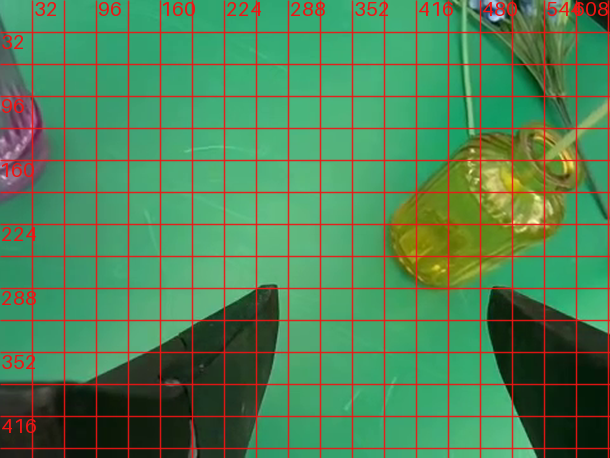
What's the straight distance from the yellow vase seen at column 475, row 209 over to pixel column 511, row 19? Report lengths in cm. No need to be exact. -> 31
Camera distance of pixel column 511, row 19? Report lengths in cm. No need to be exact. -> 39
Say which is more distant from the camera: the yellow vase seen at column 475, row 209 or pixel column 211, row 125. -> pixel column 211, row 125
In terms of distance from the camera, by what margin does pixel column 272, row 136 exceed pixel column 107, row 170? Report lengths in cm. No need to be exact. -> 4
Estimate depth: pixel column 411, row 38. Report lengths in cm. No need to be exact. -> 35
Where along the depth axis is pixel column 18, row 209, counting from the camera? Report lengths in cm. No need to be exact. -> 19
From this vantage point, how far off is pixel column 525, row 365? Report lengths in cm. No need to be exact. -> 8
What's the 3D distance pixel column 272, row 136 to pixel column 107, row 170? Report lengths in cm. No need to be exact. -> 9
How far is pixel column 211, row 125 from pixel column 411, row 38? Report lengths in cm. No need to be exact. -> 21
